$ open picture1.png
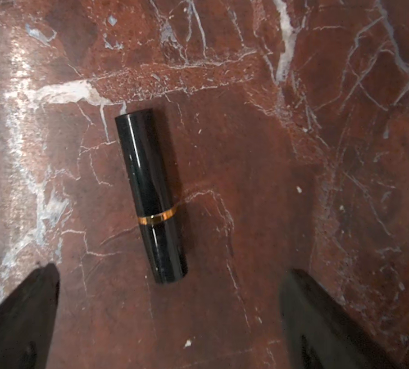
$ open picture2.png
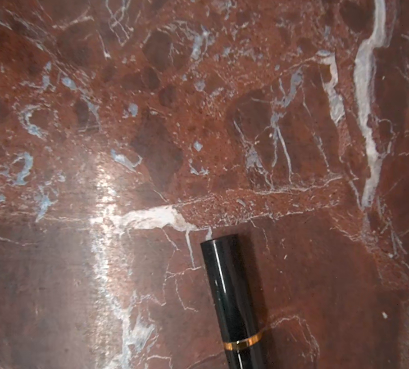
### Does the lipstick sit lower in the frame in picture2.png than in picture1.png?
yes

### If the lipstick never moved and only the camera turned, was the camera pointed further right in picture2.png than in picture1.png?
no

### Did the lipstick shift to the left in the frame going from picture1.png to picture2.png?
no

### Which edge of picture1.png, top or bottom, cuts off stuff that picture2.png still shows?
top

